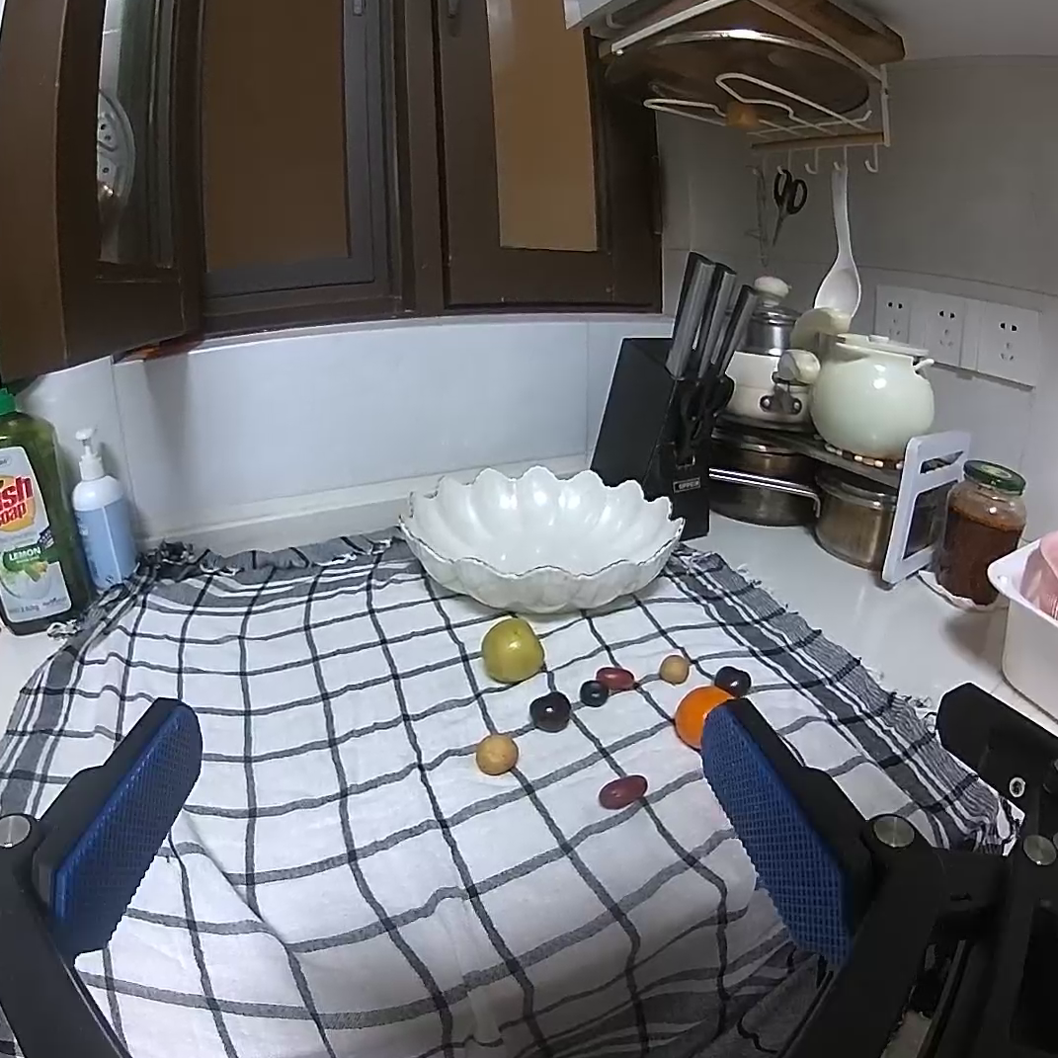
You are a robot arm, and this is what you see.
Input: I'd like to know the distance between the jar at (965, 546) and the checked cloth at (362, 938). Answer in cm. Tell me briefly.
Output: About 67.6 centimetres, straight-line.
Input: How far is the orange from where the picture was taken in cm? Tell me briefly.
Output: Close to 37.1 centimetres.
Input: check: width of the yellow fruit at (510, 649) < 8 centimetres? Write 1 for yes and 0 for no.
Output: 1
